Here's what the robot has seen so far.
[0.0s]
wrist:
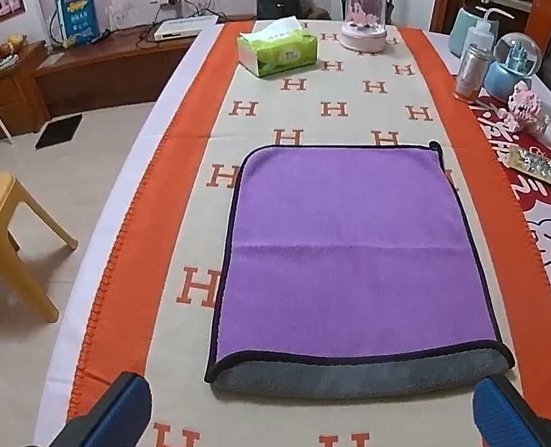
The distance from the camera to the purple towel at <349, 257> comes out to 41.6 centimeters.
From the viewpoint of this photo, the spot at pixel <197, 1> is 199.1 centimeters away.
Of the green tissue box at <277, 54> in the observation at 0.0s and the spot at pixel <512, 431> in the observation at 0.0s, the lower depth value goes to the spot at pixel <512, 431> in the observation at 0.0s.
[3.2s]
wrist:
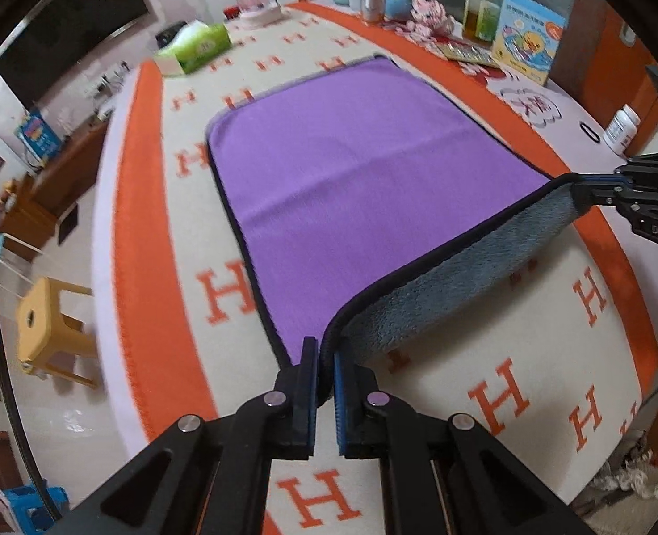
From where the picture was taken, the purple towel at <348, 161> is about 24.0 centimeters away.
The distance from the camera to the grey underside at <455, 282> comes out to 14.0 centimeters.
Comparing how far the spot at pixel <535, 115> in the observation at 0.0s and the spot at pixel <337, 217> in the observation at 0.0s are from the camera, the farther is the spot at pixel <535, 115> in the observation at 0.0s.
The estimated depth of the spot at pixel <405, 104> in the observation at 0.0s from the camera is 63.7 centimeters.
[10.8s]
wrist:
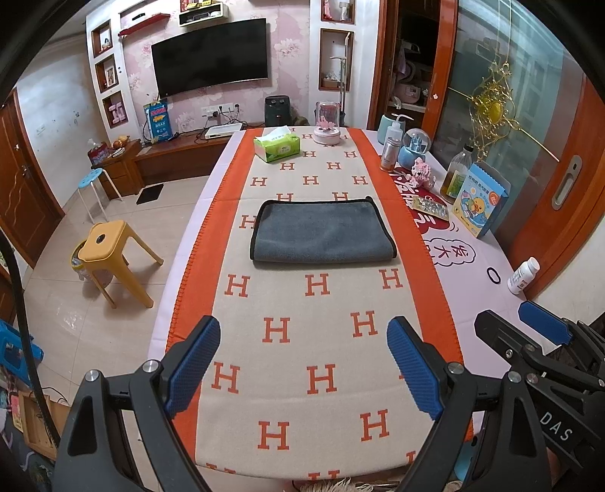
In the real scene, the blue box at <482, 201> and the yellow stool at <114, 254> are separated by 149.7 centimeters, point to point.
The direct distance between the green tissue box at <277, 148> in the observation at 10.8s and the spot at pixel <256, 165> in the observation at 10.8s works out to 8.7 centimeters.
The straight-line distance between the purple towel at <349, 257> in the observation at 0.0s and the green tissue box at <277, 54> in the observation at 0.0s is 45.9 centimeters.
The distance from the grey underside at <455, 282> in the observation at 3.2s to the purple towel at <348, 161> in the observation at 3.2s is 15.4 centimeters.
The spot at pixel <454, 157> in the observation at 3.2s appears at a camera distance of 23.7 centimeters.
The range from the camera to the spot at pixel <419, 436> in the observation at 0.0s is 28.5 centimeters.
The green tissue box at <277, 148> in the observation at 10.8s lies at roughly 69.9 centimeters from the camera.
